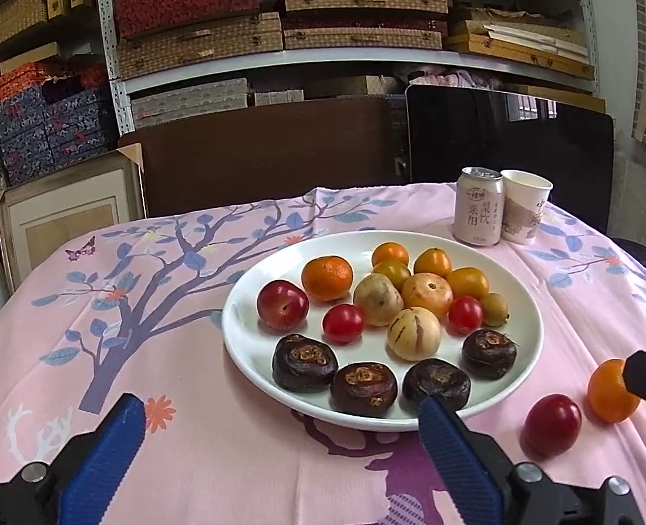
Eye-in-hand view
Input: If I'm looking through this camera, how far away is the surface at [188, 158]? Tell me briefly.
Output: Maybe 107.5 centimetres.
Input: Is the distance from the camera to the surface at [136, 91] smaller than the distance from the camera to the surface at [500, 506]?
Output: no
Input: Estimate, in the real 3D scene, the distance from the surface at [188, 158] to the surface at [278, 163]. Tell me briefly.
Output: Close to 29.0 centimetres.
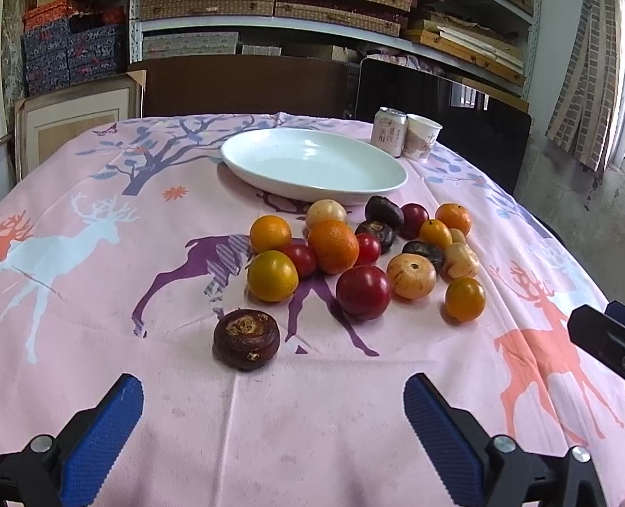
Input: If I'm looking through this camera, how far away is the surface at [193, 80]? Tell me briefly.
Output: Maybe 108.5 centimetres.
Input: Is the distance from the camera to the surface at [462, 81] smaller than the distance from the camera to the surface at [116, 368]?
Output: no
Input: Estimate, in the real 3D scene, the distance from the surface at [349, 414] to the surface at [193, 80]. Tell me briefly.
Output: Close to 130.9 centimetres.
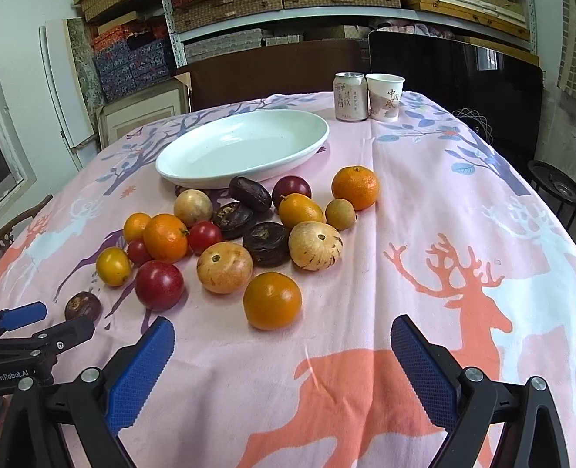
Input: If I'm looking through this camera, how far away is the surface at [201, 106]? Tell me briefly.
Output: Maybe 118.8 centimetres.
Input: Is the distance from the camera to the surface at [182, 97] smaller than the distance from the camera to the surface at [272, 398]?
Output: no
Input: Estimate, in the real 3D scene, the distance from the surface at [348, 222] to the surface at [182, 97]. Tell me briefly.
Output: Close to 125.6 centimetres.
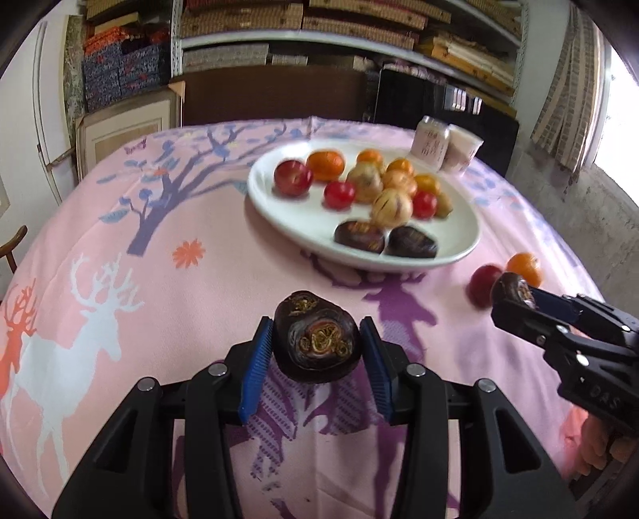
Input: If I'm looking through this camera, how far away is the surface at [286, 397]? Tell me briefly.
Output: Maybe 12.7 centimetres.
Input: Is the distance from the camera to the surface at [171, 346] smaller than the distance from the camera to the surface at [136, 292]?
Output: yes
Input: Estimate, in the real 3D scene, the distance from the surface at [136, 292] to the surface at [171, 346]. Tell me briefly.
Output: Close to 6.3 centimetres.
